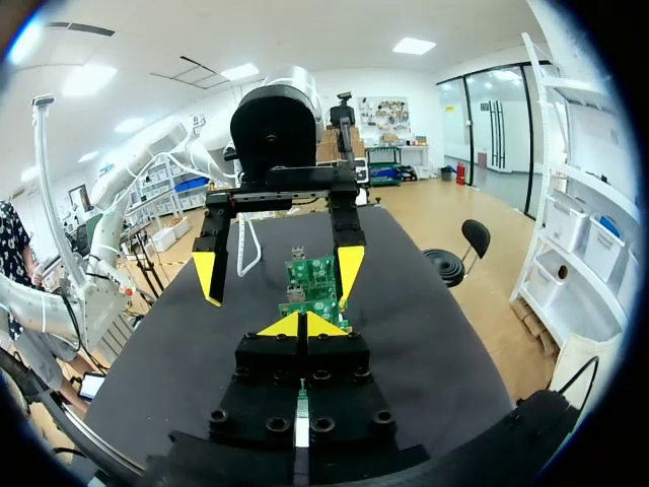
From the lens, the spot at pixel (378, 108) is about 3.4 m away.
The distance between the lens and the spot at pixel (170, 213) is 4.3 m.
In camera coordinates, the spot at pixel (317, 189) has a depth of 0.2 m.
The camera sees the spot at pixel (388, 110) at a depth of 3.4 m.
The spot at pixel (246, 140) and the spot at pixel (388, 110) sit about 4.3 m from each other.
